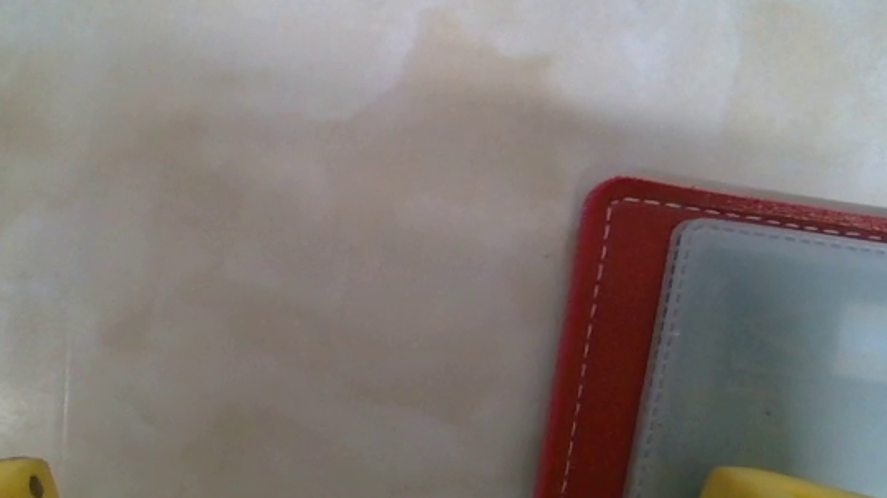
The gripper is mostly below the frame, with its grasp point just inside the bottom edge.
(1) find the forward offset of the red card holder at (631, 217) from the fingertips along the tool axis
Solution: ~2.1 centimeters
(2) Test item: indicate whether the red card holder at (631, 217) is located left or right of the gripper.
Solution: right
